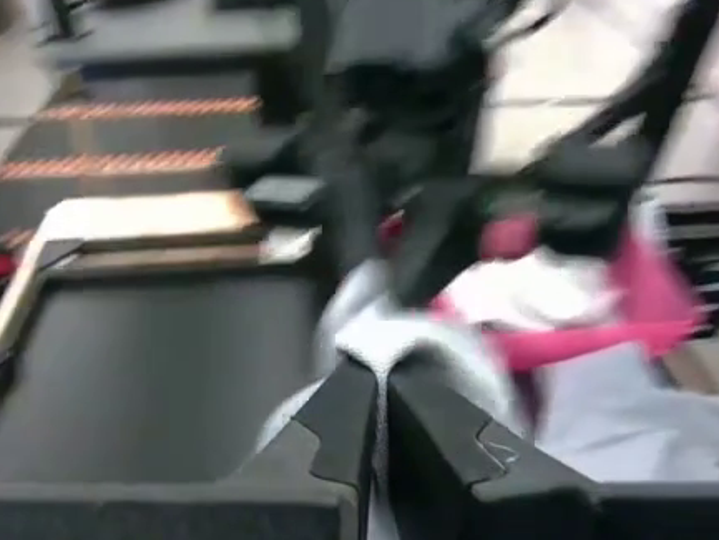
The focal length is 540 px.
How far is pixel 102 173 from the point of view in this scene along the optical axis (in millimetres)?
2371

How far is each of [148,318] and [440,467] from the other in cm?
60.7

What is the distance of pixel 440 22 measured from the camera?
0.201 m

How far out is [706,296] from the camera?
789mm

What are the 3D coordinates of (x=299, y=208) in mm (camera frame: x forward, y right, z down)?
(275, -31, -31)

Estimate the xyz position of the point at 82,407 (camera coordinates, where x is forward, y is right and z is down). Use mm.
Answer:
(524, -281, 140)

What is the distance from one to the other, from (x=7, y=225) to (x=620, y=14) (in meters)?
4.129

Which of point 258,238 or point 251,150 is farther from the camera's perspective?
point 258,238

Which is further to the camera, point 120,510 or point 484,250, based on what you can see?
point 484,250

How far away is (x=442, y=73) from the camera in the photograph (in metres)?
0.207

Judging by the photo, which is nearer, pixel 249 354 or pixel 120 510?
pixel 120 510

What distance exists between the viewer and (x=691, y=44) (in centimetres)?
54.6

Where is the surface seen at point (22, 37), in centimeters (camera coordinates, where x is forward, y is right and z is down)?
(363.8, -237.0, -163.6)

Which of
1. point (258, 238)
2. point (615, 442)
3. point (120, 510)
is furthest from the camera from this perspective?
point (258, 238)

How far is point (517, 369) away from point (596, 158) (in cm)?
38.5

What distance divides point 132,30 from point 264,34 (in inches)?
9.42

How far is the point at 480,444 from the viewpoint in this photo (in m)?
0.068

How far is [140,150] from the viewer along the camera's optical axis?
99.08 inches

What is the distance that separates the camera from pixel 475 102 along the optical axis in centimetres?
23.7

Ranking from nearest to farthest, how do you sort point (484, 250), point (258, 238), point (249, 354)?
point (484, 250) → point (249, 354) → point (258, 238)

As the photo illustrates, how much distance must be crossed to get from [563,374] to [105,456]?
0.448 meters

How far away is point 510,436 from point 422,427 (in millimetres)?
11

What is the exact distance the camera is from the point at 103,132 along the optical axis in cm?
265.1
